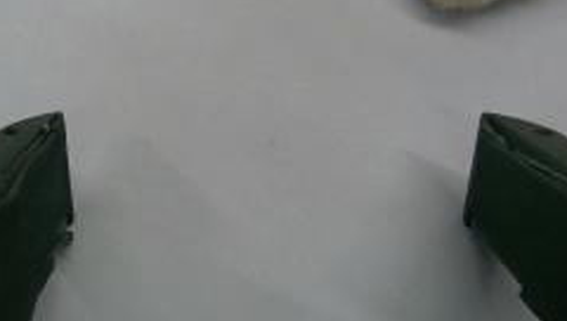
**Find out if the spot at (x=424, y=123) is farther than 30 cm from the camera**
No

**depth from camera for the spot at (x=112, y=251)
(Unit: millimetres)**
104 mm

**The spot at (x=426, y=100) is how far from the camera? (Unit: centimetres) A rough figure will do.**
13 cm

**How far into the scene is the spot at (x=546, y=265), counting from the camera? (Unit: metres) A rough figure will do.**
0.08 m

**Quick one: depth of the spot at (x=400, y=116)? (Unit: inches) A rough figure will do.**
5 in

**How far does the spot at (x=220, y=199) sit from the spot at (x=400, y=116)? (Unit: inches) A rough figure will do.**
2 in

